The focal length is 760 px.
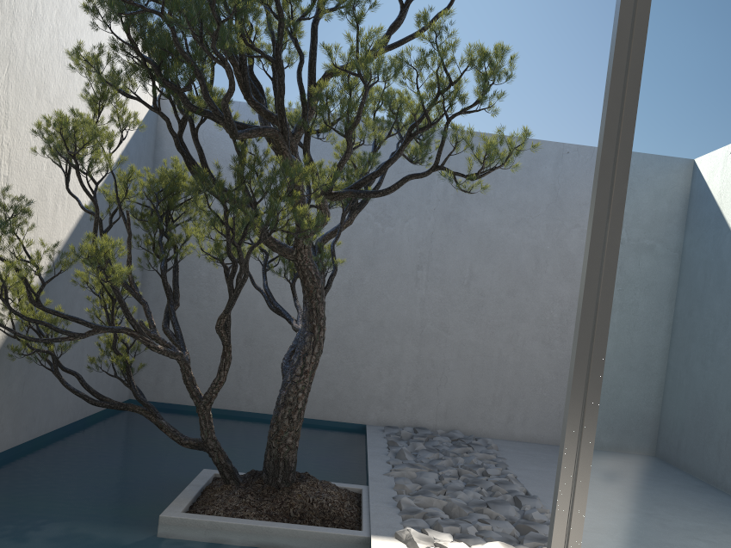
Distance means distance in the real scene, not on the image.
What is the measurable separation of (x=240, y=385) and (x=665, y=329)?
6.10 meters

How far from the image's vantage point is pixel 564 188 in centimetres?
696

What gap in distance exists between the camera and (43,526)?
3.35m

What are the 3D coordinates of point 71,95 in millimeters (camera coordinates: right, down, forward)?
(-1859, -1121, 5019)

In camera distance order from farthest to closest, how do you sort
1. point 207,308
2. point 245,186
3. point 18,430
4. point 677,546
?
point 207,308 → point 18,430 → point 245,186 → point 677,546

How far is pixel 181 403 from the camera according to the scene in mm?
6865

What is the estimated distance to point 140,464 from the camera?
4678 mm

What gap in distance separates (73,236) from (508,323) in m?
3.74

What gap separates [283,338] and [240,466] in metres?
2.11

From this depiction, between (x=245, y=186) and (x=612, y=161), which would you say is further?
(x=245, y=186)

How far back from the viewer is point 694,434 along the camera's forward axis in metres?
1.05

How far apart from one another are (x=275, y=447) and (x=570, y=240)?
404 cm

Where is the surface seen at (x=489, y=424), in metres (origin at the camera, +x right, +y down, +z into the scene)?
(1.14, 1.38, 6.87)

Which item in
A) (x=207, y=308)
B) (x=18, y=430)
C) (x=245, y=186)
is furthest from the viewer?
(x=207, y=308)

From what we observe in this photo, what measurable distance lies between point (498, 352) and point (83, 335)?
425cm

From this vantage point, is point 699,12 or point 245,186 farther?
point 245,186

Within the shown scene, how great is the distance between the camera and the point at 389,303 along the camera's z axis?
6913 millimetres

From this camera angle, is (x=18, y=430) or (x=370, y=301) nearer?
(x=18, y=430)

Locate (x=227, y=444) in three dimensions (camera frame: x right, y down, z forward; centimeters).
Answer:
(-102, 125, 556)

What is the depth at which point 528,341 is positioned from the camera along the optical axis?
22.7 ft

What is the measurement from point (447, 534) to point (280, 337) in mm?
3593

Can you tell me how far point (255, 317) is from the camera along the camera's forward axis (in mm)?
6898

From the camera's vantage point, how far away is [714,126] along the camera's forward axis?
3.49ft
